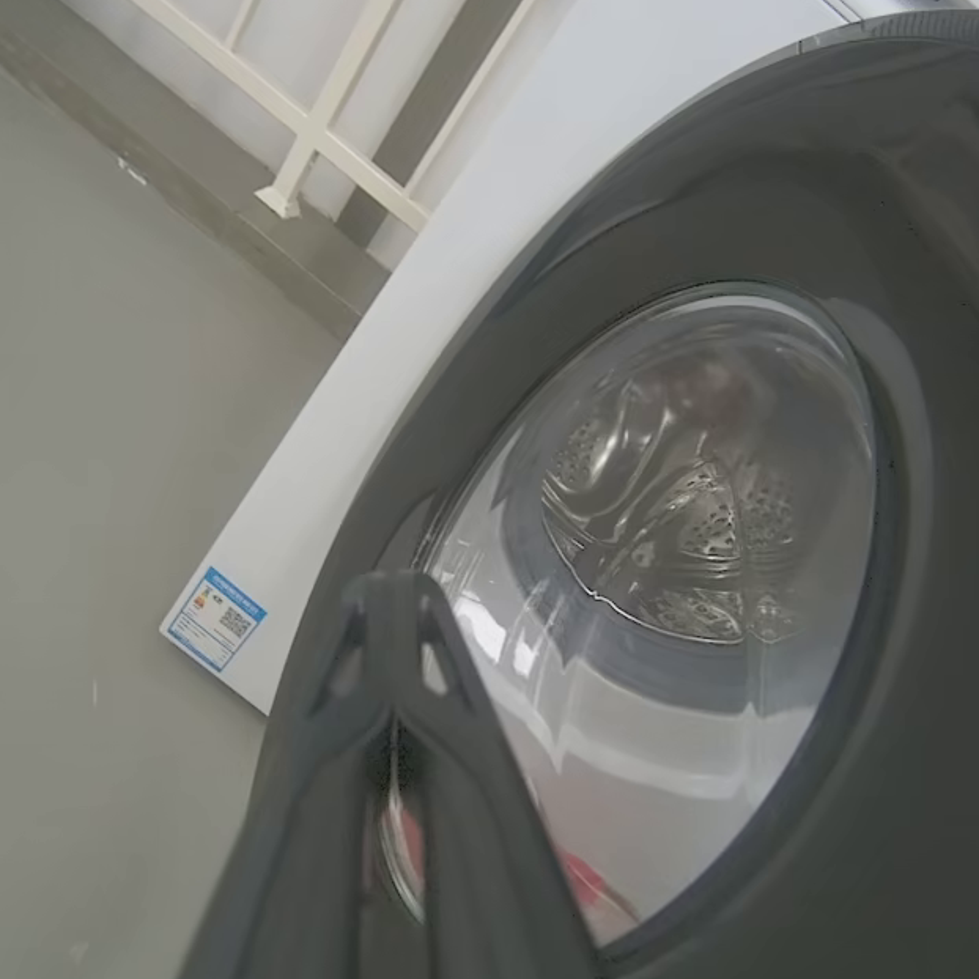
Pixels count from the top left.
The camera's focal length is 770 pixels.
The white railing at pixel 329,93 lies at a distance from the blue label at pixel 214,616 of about 102.4 centimeters.
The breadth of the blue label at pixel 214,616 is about 7.4 centimeters.
